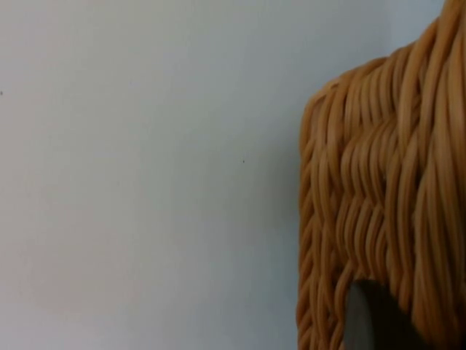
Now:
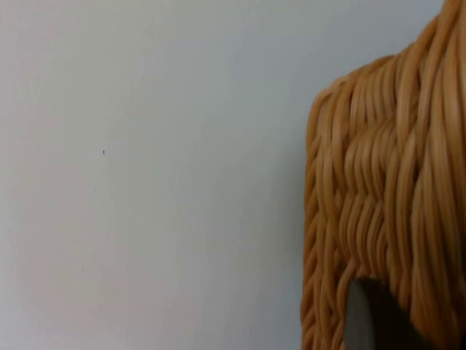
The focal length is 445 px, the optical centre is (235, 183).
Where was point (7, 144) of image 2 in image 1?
out of view
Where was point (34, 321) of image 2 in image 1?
out of view
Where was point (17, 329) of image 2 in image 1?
out of view
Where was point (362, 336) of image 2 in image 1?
on the gripper
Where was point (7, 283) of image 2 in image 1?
out of view
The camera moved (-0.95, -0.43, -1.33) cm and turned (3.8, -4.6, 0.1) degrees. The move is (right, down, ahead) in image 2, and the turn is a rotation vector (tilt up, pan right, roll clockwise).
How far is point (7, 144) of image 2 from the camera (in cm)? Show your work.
In image 1: out of view, so can't triangulate
Depth by eye ≈ 17.3 cm
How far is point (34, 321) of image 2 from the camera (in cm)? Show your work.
In image 1: out of view, so can't triangulate
Depth by eye ≈ 18.5 cm
